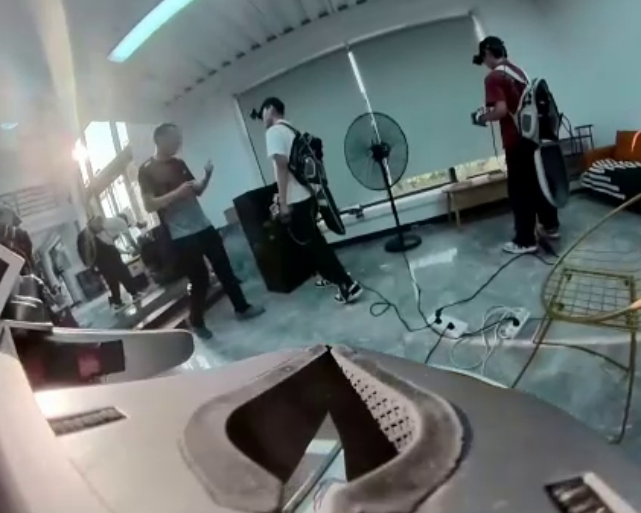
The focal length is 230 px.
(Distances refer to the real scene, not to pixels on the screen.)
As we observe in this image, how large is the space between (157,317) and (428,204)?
11.286ft

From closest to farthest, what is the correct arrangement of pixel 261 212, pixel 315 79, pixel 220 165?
pixel 261 212
pixel 315 79
pixel 220 165

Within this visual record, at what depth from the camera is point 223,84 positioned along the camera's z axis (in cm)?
271.5

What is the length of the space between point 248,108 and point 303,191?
2.381 meters

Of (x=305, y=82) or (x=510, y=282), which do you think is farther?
(x=305, y=82)

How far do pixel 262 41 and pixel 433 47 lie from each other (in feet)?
7.307

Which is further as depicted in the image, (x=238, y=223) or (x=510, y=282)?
(x=238, y=223)

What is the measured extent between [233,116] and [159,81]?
1186mm

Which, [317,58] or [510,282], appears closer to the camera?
[510,282]

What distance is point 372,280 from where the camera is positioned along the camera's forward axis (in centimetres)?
198.8

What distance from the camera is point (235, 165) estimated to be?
3.210 metres

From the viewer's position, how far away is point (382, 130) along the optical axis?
2030 mm

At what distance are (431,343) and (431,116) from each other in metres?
2.701

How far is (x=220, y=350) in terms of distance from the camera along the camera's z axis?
1.719 metres

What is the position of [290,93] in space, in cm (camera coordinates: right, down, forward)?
(-44.2, -226.3, 275.1)

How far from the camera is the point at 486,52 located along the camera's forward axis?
1.062 metres

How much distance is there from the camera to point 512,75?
1005mm

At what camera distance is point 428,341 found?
1114 mm

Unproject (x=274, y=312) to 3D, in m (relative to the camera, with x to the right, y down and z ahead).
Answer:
(-0.407, 0.506, 2.032)

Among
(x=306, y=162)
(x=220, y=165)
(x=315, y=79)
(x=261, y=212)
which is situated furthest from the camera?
(x=220, y=165)

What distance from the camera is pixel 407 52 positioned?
2159 mm

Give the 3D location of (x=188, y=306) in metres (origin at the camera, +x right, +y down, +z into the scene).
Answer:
(-1.606, 0.633, 2.598)

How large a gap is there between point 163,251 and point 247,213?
2030 millimetres
